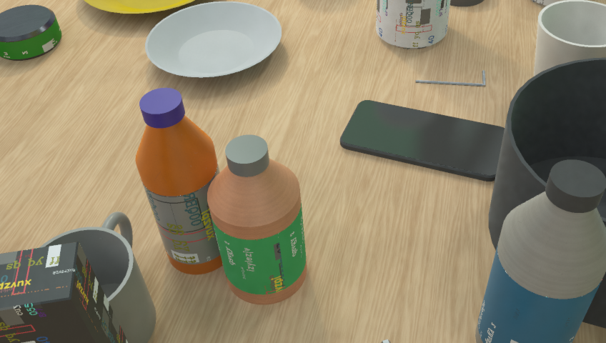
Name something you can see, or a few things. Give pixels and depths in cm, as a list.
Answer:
- hex key (456, 83): 70.2 cm
- bottle (547, 261): 36.7 cm
- can (28, 32): 77.1 cm
- plate (213, 39): 79.3 cm

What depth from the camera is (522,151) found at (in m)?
0.58

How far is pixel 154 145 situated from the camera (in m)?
0.45

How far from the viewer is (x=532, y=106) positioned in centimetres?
54.3

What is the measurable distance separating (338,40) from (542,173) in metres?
0.31

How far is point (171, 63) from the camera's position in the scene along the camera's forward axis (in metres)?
0.75

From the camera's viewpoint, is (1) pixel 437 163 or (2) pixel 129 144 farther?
(2) pixel 129 144

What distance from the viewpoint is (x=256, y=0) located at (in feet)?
2.83

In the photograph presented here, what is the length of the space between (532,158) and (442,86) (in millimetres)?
150

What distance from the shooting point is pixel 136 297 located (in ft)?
1.52

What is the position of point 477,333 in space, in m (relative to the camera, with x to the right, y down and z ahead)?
(0.132, 0.122, 0.472)

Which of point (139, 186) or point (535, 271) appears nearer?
point (535, 271)

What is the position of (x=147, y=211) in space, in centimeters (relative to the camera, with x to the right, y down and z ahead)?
(-14.8, 3.8, 59.4)

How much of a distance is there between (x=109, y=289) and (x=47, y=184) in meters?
0.16

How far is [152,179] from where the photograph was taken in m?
0.46

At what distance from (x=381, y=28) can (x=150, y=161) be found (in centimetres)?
40.4

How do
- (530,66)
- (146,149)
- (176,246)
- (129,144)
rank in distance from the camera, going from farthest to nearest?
(530,66) → (129,144) → (176,246) → (146,149)

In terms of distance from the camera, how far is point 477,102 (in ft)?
2.23
